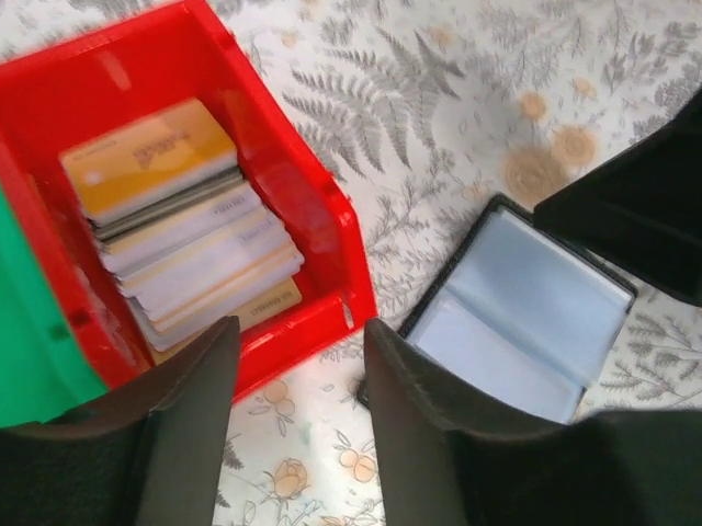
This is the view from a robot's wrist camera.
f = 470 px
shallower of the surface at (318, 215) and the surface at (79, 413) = The surface at (79, 413)
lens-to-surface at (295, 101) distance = 307 mm
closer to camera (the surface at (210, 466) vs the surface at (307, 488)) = The surface at (210, 466)
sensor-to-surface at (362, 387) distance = 255 mm
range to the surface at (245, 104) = 223 mm
